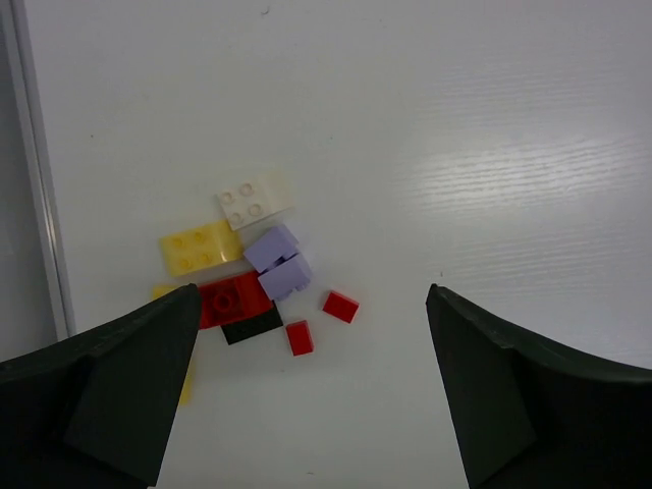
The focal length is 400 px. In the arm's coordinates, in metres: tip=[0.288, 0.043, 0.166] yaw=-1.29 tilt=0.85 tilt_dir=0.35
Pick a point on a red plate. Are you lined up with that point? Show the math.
Red plate: at (234, 299)
Spot straight below the gripper: (338, 264)
Error right in the picture ≈ -0.076 m
Error up in the picture ≈ -0.024 m
Picture right, in the arm's axes = (cos(yaw), sin(yaw)) = (cos(-1.29), sin(-1.29)) = (0.277, -0.961)
Picture up, in the arm's axes = (-sin(yaw), cos(yaw)) = (0.961, 0.277)
Move = error right * picture right + error up * picture up = -0.076 * (0.277, -0.961) + (-0.024) * (0.961, 0.277) = (-0.044, 0.066) m
Target = tip + move = (0.288, 0.043) + (-0.044, 0.066) = (0.244, 0.109) m
Distance to move = sqrt((-0.044)^2 + 0.066^2) = 0.079 m
Lined up (within 0.02 m)? 0.079 >= 0.02, so no
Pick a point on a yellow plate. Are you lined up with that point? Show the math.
Yellow plate: at (199, 247)
Spot straight below the gripper: (338, 264)
Error right in the picture ≈ -0.103 m
Error up in the picture ≈ 0.015 m
Picture right, in the arm's axes = (cos(yaw), sin(yaw)) = (cos(-1.29), sin(-1.29)) = (0.277, -0.961)
Picture up, in the arm's axes = (-sin(yaw), cos(yaw)) = (0.961, 0.277)
Move = error right * picture right + error up * picture up = -0.103 * (0.277, -0.961) + 0.015 * (0.961, 0.277) = (-0.014, 0.103) m
Target = tip + move = (0.288, 0.043) + (-0.014, 0.103) = (0.274, 0.146) m
Distance to move = sqrt((-0.014)^2 + 0.103^2) = 0.104 m
Lined up (within 0.02 m)? 0.104 >= 0.02, so no
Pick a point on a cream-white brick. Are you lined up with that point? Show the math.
Cream-white brick: at (254, 200)
Spot straight below the gripper: (338, 264)
Error right in the picture ≈ -0.062 m
Error up in the picture ≈ 0.049 m
Picture right, in the arm's axes = (cos(yaw), sin(yaw)) = (cos(-1.29), sin(-1.29)) = (0.277, -0.961)
Picture up, in the arm's axes = (-sin(yaw), cos(yaw)) = (0.961, 0.277)
Move = error right * picture right + error up * picture up = -0.062 * (0.277, -0.961) + 0.049 * (0.961, 0.277) = (0.030, 0.073) m
Target = tip + move = (0.288, 0.043) + (0.030, 0.073) = (0.318, 0.116) m
Distance to move = sqrt(0.030^2 + 0.073^2) = 0.079 m
Lined up (within 0.02 m)? 0.079 >= 0.02, so no
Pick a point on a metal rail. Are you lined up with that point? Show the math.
Metal rail: at (41, 194)
Spot straight below the gripper: (338, 264)
Error right in the picture ≈ -0.241 m
Error up in the picture ≈ 0.058 m
Picture right, in the arm's axes = (cos(yaw), sin(yaw)) = (cos(-1.29), sin(-1.29)) = (0.277, -0.961)
Picture up, in the arm's axes = (-sin(yaw), cos(yaw)) = (0.961, 0.277)
Move = error right * picture right + error up * picture up = -0.241 * (0.277, -0.961) + 0.058 * (0.961, 0.277) = (-0.011, 0.248) m
Target = tip + move = (0.288, 0.043) + (-0.011, 0.248) = (0.277, 0.291) m
Distance to move = sqrt((-0.011)^2 + 0.248^2) = 0.248 m
Lined up (within 0.02 m)? 0.248 >= 0.02, so no
